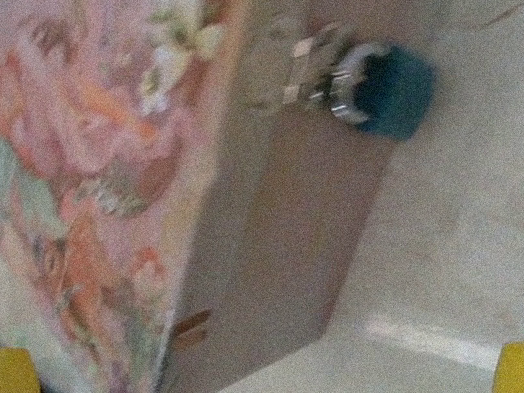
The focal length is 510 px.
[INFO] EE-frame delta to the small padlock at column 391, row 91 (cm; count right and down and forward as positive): [+3.5, -3.3, +6.6]
